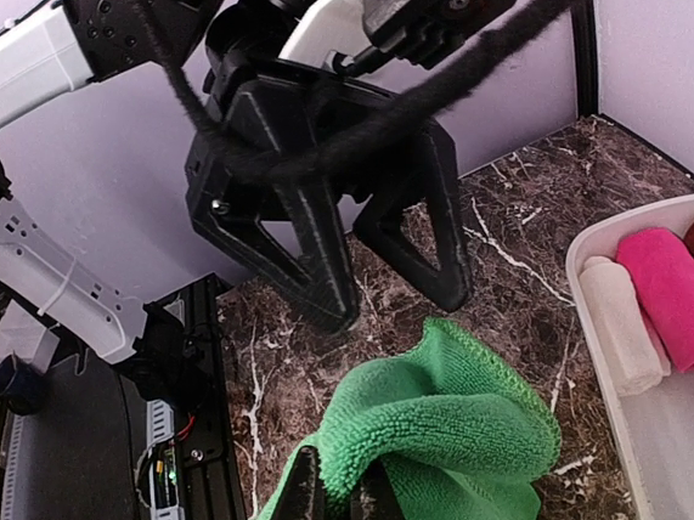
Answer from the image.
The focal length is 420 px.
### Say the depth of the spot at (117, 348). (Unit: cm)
around 36 cm

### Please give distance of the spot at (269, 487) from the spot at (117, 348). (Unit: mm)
around 213 mm

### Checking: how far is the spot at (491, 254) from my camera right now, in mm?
around 497 mm

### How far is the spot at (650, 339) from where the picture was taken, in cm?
around 32 cm

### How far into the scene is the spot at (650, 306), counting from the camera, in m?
around 0.33 m

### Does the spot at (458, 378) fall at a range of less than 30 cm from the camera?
yep

